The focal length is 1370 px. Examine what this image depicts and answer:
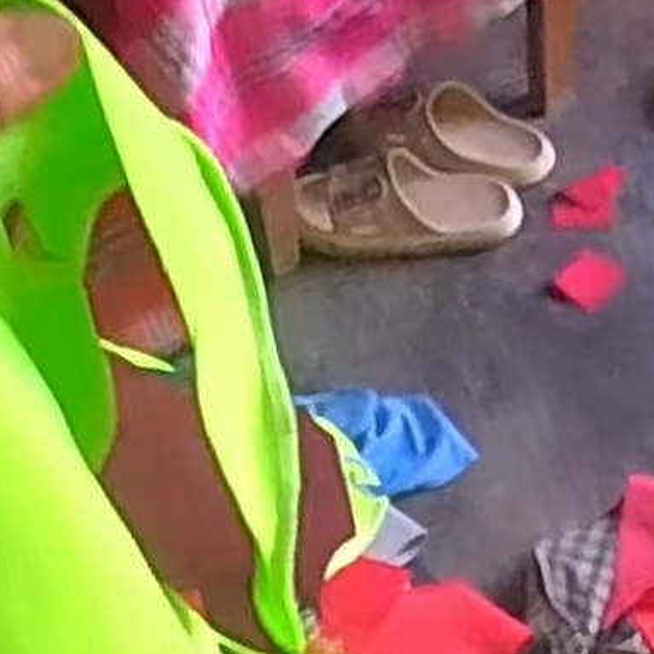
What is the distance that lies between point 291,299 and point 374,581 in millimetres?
720

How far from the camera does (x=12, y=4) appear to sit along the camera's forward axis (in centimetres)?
29.6

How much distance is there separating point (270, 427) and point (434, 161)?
1.002 metres

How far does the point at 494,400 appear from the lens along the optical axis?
1.209 metres

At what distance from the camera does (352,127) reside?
1345 mm

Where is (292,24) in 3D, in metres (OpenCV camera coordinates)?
(-0.024, -0.211, 0.962)

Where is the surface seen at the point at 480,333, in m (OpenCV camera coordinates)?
(0.142, 0.006, 1.258)

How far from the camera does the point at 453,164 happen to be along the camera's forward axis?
1.351 metres

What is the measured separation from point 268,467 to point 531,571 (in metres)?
0.705

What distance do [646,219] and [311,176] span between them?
331mm

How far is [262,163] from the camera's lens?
1036 mm

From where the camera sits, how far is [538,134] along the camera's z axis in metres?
1.383

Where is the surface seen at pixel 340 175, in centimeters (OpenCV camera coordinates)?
(1.3, -14.6, 131.9)

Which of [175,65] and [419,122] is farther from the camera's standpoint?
[419,122]

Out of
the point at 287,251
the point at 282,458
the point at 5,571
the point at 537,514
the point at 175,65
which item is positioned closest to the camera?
the point at 5,571

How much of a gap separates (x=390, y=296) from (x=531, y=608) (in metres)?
0.378

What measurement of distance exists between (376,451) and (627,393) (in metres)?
0.233

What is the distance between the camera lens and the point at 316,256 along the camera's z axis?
1293mm

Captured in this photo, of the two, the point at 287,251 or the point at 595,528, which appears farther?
the point at 287,251

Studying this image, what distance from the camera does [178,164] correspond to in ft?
1.181

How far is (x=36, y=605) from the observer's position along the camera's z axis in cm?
29.4

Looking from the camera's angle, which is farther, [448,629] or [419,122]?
[419,122]

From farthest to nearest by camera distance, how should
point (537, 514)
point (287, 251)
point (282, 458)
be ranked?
1. point (287, 251)
2. point (537, 514)
3. point (282, 458)
